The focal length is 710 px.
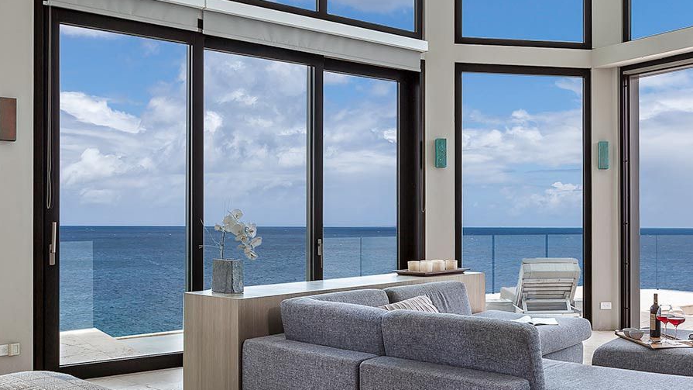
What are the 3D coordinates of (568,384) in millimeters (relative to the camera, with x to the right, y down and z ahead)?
(997, 846, 3023)

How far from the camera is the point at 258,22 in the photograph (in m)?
6.11

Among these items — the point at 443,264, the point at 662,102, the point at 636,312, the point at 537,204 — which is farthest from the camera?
the point at 662,102

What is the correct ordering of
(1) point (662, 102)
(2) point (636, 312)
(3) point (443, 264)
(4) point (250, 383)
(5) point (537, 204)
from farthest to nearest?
(1) point (662, 102) → (5) point (537, 204) → (2) point (636, 312) → (3) point (443, 264) → (4) point (250, 383)

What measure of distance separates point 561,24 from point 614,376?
192 inches

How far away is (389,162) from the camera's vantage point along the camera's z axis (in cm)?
705

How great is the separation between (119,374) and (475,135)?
3.94 m

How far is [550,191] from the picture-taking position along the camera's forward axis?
751 centimetres

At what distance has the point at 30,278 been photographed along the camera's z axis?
17.2 feet

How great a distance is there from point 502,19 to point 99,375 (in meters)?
4.88

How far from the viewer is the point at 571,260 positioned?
642cm

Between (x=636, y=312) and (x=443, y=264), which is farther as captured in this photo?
(x=636, y=312)

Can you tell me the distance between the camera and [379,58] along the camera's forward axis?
6672 millimetres

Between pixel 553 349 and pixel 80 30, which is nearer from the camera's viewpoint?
pixel 553 349

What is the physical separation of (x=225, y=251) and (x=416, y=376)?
7.65ft

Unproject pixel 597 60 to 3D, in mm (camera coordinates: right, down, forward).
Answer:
(2491, -1328, 6812)

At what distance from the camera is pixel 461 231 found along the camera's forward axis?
7019mm

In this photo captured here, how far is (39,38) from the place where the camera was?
213 inches

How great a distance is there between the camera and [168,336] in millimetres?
5895

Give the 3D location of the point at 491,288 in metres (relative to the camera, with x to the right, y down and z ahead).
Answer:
(1.59, 1.01, 7.51)

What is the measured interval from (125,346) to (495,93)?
13.8 ft

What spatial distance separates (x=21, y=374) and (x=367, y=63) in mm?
4602

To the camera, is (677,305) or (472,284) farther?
(677,305)
